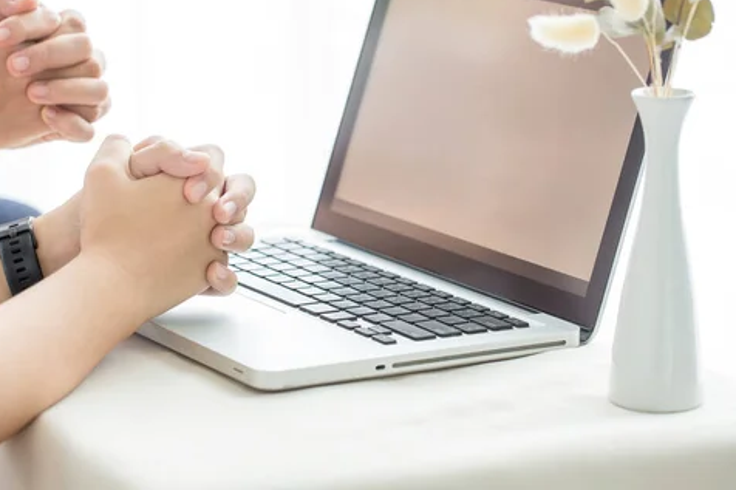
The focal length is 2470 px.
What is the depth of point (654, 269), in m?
1.166
